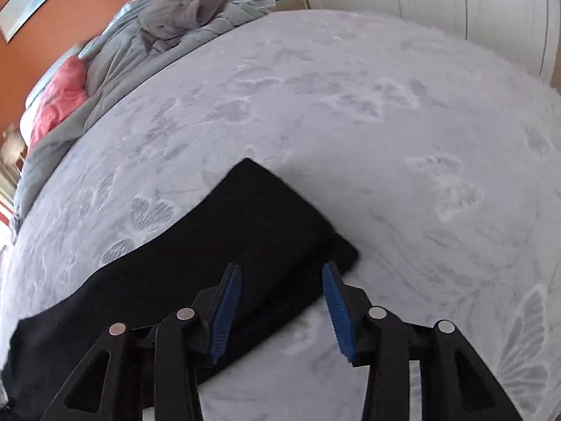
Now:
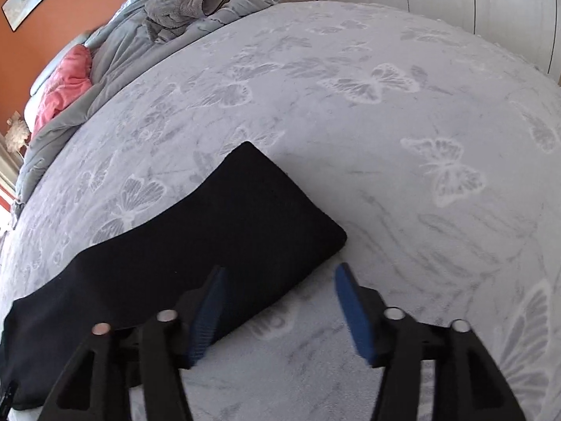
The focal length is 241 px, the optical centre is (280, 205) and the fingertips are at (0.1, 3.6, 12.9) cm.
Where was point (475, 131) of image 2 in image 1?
[474, 145]
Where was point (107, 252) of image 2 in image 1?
[117, 270]
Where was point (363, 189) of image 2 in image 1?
[372, 208]
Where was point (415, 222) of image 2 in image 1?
[421, 237]
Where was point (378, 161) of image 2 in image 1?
[384, 180]
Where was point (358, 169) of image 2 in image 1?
[366, 189]
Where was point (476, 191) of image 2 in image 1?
[475, 204]
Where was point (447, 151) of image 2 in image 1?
[448, 167]
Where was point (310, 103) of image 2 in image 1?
[315, 121]
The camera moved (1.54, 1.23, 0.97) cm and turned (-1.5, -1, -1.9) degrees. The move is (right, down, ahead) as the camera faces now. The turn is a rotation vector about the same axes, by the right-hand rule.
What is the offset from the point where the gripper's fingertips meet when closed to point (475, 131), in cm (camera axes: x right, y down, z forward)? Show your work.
In image 1: (474, 145)
Lens distortion: too large to triangulate
Depth ≈ 16.9 cm
Right of the camera ≈ 19.3 cm
Down from the camera ≈ -7.3 cm
From the fingertips = (right, down, depth) - fingertips = (19.3, -7.3, 16.9) - (0.1, 3.6, 12.9) = (19.2, -10.9, 4.0) cm
Would the fingertips close on that exact spot? no
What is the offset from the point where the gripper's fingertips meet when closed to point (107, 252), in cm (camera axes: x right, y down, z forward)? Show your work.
In image 1: (117, 270)
Lens distortion: too large to triangulate
Depth ≈ 19.1 cm
Right of the camera ≈ -17.3 cm
Down from the camera ≈ 4.7 cm
From the fingertips = (right, down, depth) - fingertips = (-17.3, 4.7, 19.1) - (0.1, 3.6, 12.9) = (-17.4, 1.1, 6.2) cm
Would the fingertips close on that exact spot? no
